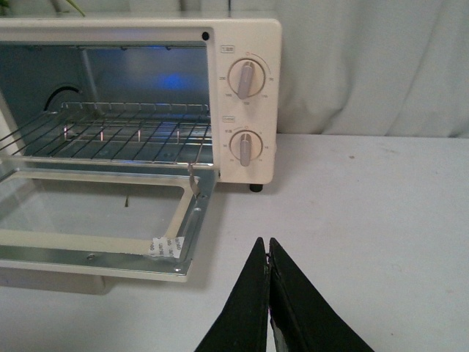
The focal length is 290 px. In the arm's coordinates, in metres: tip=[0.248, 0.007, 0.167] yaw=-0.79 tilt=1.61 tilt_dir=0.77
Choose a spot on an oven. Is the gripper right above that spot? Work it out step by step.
Oven: at (253, 44)
Spot straight below the gripper: below the image
Gap right in the image ≈ 0.012 m
Gap up in the image ≈ 0.224 m
Image right, in the arm's axes = (cos(yaw), sin(yaw)) = (cos(-0.79), sin(-0.79)) = (0.704, -0.710)
Image up, in the arm's axes = (-sin(yaw), cos(yaw)) = (0.710, 0.704)
Move = gap right × image right + gap up × image up = 0.012 × (0.704, -0.710) + 0.224 × (0.710, 0.704) = (0.167, 0.149) m
Goal = tip + move = (0.248, 0.007) + (0.167, 0.149) = (0.415, 0.156) m
Distance to move = √(0.167² + 0.149²) = 0.224 m
Lined up (within 0.02 m)? 0.224 ≥ 0.02, so no
